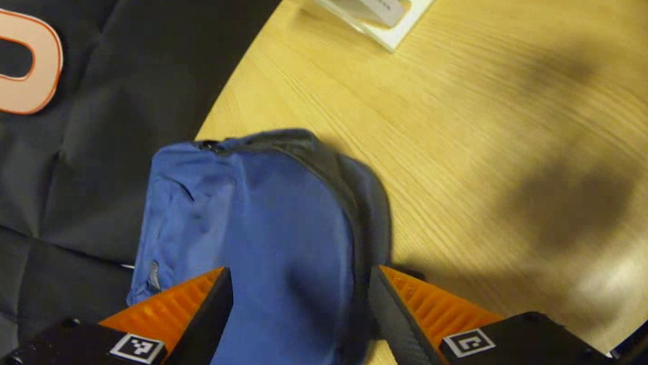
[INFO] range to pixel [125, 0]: 14.3 in
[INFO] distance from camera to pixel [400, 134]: 9.1 in
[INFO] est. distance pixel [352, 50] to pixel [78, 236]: 32.9 in
